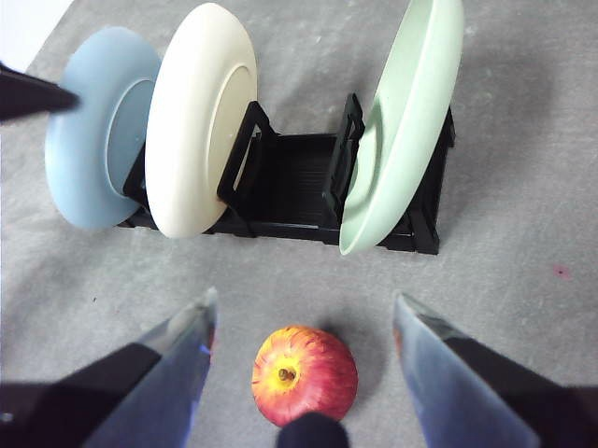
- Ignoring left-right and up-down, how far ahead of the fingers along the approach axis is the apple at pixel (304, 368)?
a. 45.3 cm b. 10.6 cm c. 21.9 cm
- b
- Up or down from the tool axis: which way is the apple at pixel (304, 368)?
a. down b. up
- a
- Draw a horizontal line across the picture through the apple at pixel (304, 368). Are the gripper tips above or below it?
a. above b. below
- a
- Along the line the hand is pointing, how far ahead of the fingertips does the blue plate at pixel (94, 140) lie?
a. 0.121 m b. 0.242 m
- b
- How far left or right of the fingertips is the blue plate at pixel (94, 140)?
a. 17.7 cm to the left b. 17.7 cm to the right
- a
